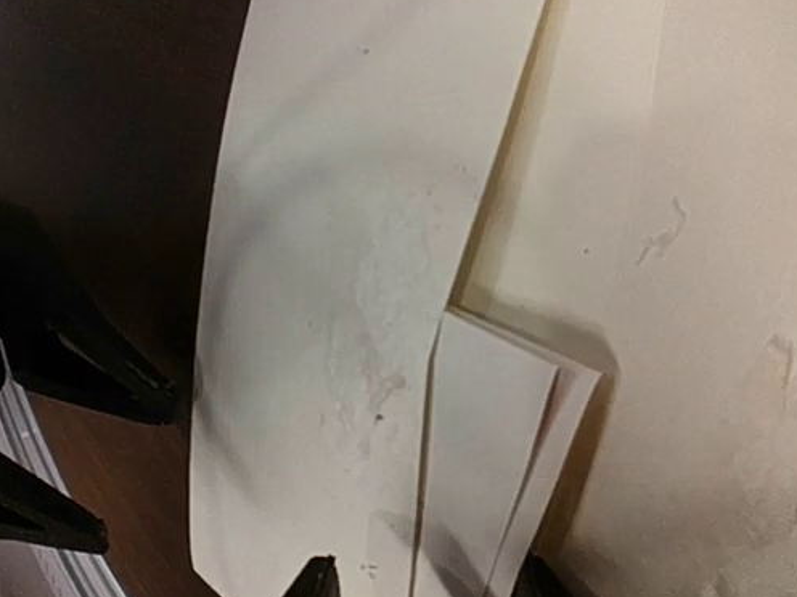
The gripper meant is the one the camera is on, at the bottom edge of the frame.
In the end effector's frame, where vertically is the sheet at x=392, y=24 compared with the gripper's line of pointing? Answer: Up: 3.8 inches
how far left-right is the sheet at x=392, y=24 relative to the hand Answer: Left: 0.3 inches
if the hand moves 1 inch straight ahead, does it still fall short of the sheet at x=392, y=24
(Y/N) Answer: Y
